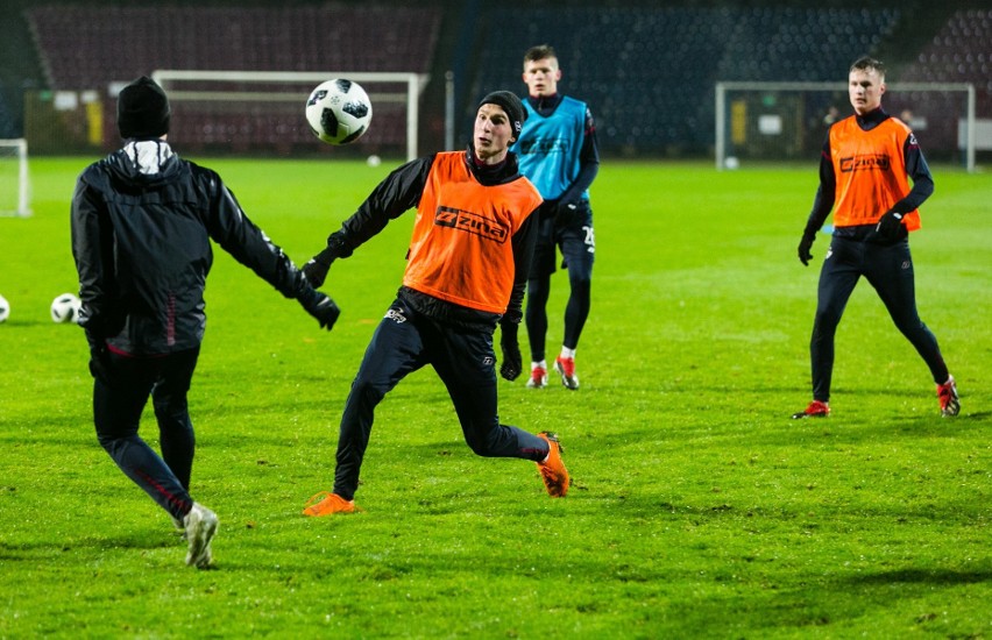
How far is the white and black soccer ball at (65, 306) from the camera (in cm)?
2412.5
